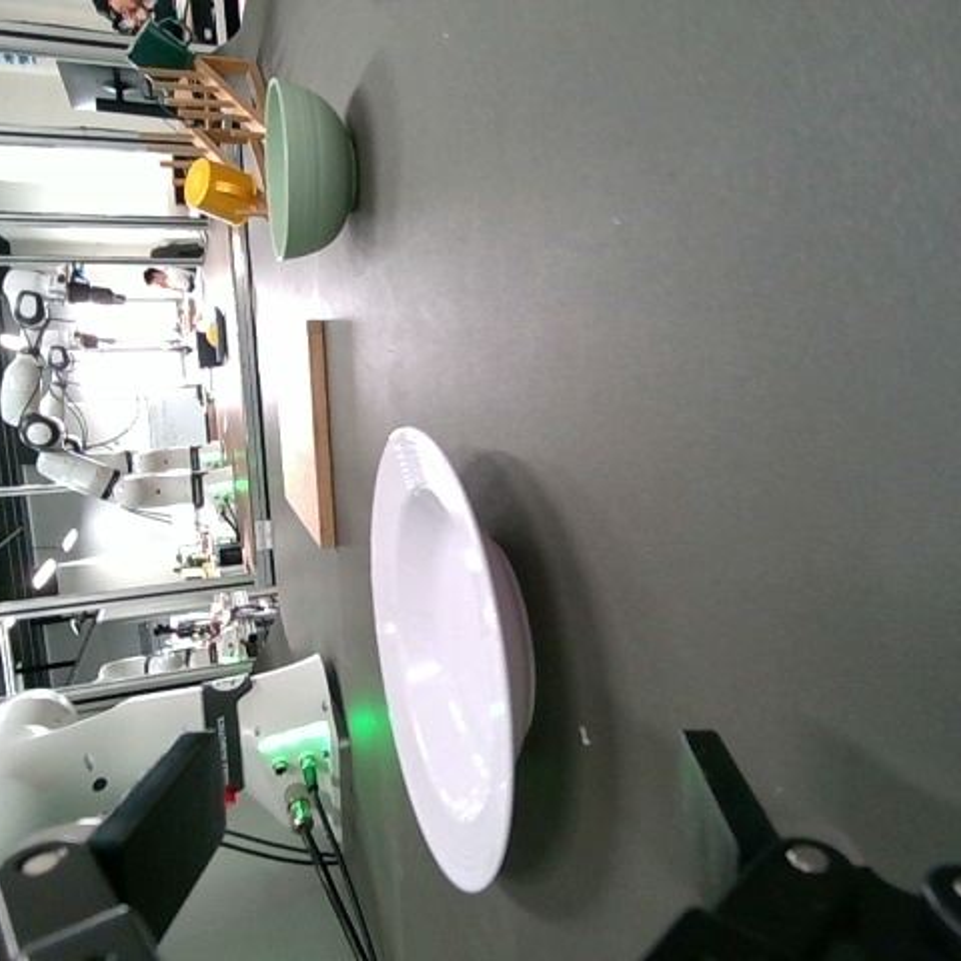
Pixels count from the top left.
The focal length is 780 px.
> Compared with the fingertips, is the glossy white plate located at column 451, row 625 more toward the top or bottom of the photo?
Top
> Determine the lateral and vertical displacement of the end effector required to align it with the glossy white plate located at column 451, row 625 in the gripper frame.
Left 0.5 centimetres; down 4.4 centimetres
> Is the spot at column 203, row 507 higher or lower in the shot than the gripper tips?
Higher
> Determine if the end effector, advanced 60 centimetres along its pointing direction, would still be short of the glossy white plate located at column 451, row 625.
No
